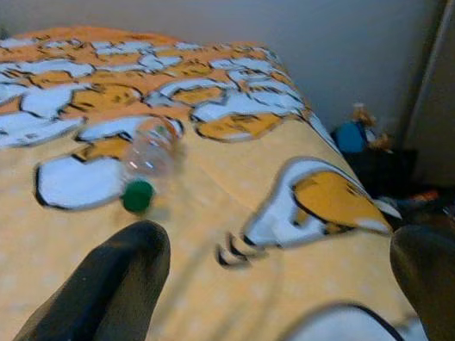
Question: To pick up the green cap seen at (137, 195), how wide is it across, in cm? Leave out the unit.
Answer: 2.3

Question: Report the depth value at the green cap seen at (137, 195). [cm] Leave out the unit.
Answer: 28.9

